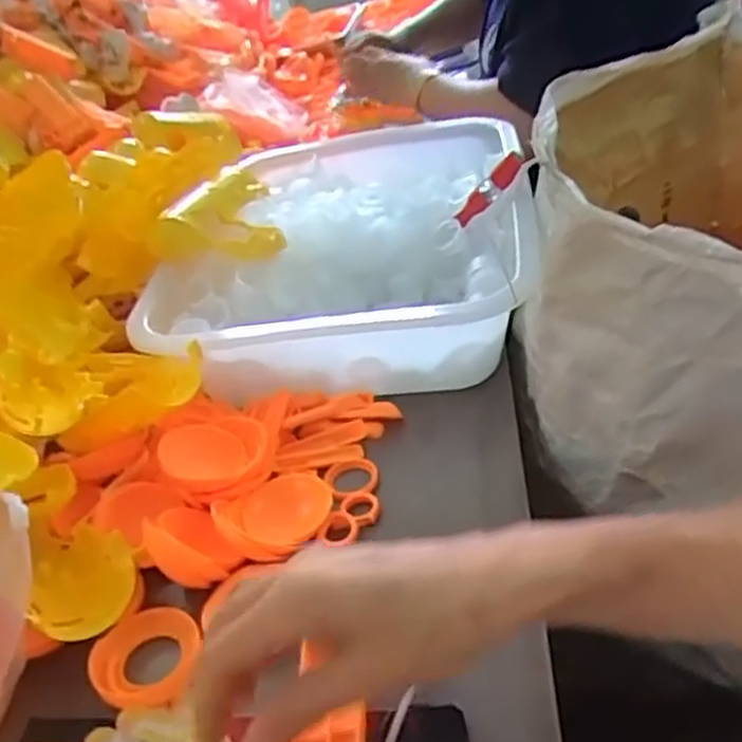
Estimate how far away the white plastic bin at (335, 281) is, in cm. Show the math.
Opposite edges: (129, 313), (533, 278)
Real size ≈ 34.9 cm
Size in pixels = √((533 - 129)² + (313 - 278)²) = 406 px
Focal length ≈ 780 px
Distance from the camera = focal length × real size / size in pixels = 780 × 34.9 / 406 = 67.0 cm
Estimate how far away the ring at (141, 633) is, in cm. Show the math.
Opposite edges: (87, 658), (194, 658)
Real size ≈ 5.7 cm
Size in pixels = 194 - 87 = 107 px
Distance from the camera = focal length × real size / size in pixels = 780 × 5.7 / 107 = 41.6 cm
